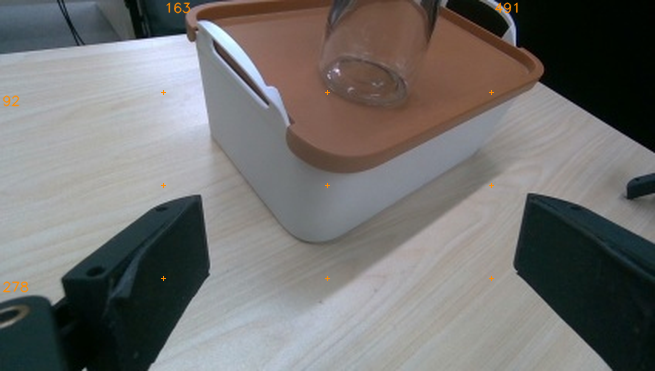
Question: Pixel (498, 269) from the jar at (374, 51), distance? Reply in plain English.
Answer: Roughly 18.8 centimeters.

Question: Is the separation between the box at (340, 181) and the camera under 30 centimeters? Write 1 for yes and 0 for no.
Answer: 1

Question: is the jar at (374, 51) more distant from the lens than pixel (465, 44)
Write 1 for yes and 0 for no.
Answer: 0

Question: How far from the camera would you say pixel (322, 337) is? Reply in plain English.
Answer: Somewhere near 20.1 centimeters.

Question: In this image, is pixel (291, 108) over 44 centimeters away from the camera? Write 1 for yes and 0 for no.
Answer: 0

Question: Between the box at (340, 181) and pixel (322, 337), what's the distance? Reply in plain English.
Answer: Around 9.5 centimeters, point to point.

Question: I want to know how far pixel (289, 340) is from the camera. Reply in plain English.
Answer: Depth: 19.6 centimeters.

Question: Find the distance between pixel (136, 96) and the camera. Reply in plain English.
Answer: Looks like 31.0 centimeters.

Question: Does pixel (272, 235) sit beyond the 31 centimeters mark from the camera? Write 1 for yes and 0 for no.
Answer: 0

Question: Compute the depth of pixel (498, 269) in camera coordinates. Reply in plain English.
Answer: I'd say 25.8 centimeters.

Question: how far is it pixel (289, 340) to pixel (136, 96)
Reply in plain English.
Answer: Straight line: 26.0 centimeters.

